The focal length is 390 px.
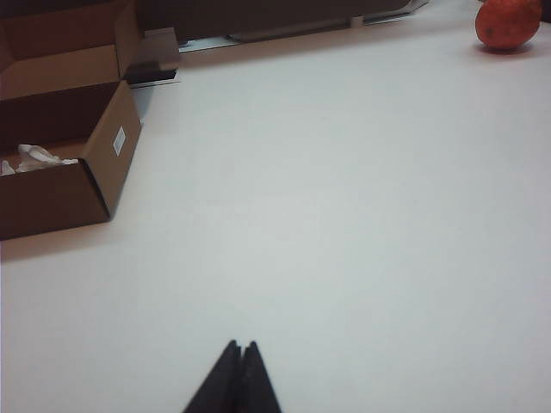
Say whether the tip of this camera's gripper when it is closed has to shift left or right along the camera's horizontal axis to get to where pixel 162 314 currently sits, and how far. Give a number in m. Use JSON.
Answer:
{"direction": "left", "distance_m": 0.068}

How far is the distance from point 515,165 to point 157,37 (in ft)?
1.897

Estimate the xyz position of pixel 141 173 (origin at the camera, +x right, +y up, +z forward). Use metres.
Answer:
(-0.142, 0.033, 0.400)

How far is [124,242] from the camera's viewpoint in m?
0.318

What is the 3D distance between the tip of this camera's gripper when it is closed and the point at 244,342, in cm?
14.4

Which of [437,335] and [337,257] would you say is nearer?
[437,335]

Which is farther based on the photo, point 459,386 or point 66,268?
point 66,268

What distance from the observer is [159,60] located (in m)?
0.685

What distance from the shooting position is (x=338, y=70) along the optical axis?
561mm

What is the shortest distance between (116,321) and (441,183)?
269 mm

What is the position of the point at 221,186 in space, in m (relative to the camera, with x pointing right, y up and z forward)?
(-0.055, 0.018, 0.366)

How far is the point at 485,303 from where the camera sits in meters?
0.235

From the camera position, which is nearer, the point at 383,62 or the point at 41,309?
the point at 41,309

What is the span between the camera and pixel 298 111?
472 millimetres

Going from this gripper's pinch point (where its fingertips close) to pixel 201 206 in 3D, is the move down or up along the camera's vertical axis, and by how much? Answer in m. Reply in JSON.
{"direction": "up", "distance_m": 0.036}

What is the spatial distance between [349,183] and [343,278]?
10.9 centimetres

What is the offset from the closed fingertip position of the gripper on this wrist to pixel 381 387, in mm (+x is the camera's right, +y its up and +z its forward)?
(61, -57, 107)

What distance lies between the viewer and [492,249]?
0.266m

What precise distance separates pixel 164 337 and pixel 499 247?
8.98 inches

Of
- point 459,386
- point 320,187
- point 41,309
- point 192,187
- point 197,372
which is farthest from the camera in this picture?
point 192,187

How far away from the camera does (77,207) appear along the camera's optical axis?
1.077 feet

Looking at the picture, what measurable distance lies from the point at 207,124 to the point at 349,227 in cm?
25.1

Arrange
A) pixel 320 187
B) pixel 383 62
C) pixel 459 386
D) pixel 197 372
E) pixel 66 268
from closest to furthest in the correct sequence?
pixel 459 386 → pixel 197 372 → pixel 66 268 → pixel 320 187 → pixel 383 62

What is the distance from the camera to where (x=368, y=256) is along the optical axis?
0.901 feet

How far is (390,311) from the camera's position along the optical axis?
238 mm

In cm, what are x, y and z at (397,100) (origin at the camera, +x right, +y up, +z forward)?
(13.8, 12.4, 46.4)

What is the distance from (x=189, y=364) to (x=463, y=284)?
17.4cm
